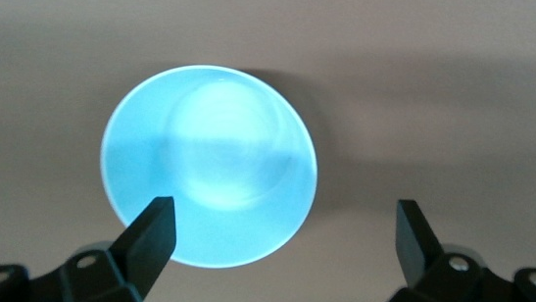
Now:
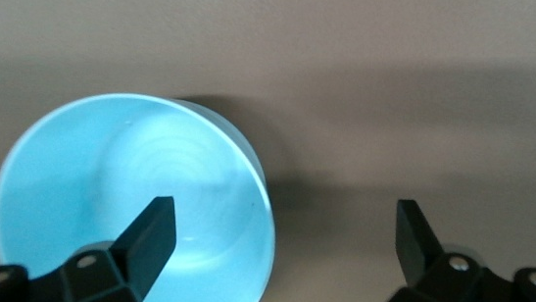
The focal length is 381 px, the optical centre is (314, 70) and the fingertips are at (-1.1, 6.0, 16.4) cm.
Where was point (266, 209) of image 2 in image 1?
[302, 163]
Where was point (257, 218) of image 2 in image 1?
[293, 169]
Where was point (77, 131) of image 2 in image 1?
[156, 96]
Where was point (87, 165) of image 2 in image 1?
[160, 123]
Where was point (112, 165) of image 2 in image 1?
[179, 122]
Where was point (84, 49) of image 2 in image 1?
[161, 25]
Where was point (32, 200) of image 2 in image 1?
[121, 153]
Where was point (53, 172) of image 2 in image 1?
[136, 130]
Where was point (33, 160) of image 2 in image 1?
[123, 121]
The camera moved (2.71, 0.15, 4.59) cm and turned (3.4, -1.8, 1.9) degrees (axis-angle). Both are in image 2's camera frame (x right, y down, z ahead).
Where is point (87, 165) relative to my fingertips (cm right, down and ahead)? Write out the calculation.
Same point in image 1: (160, 123)
Lens distortion: small
Corrected for the turn = (160, 123) rotated by (-3.4, 1.8, -1.9) degrees = (174, 150)
Parallax in x = 174 - 87 = 87 px
Pixels from centre = 174 - 314 = -140 px
Depth = (focal length * move right - pixels from centre * move ahead) / parallax = (381 * 2.71 - (-140) * 4.59) / 87 = (1032.51 - (-642.6)) / 87 = 1675.11 / 87 = 19.3 cm
Right of the camera: about -11.7 cm
Down from the camera: about 4.9 cm
Offset = (right, down, depth) - fingertips = (-11.7, 4.9, 19.3) - (-1.1, 6.0, 16.4) = (-10.6, -1.1, 2.9) cm
Would closing now pinch that exact spot? no
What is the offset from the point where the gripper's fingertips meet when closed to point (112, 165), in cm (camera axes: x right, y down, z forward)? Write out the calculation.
Same point in image 1: (179, 122)
Lens distortion: small
Corrected for the turn = (179, 122) rotated by (-3.4, 1.8, -1.9) degrees = (193, 149)
Parallax in x = 193 - 112 = 81 px
Pixels from centre = 193 - 314 = -121 px
Depth = (focal length * move right - pixels from centre * move ahead) / parallax = (381 * 2.71 - (-121) * 4.59) / 81 = (1032.51 - (-555.39)) / 81 = 1587.9 / 81 = 19.6 cm
Right of the camera: about -10.6 cm
Down from the camera: about 4.9 cm
Offset = (right, down, depth) - fingertips = (-10.6, 4.9, 19.6) - (-1.1, 6.0, 16.4) = (-9.5, -1.1, 3.2) cm
Would closing now pinch that exact spot? no
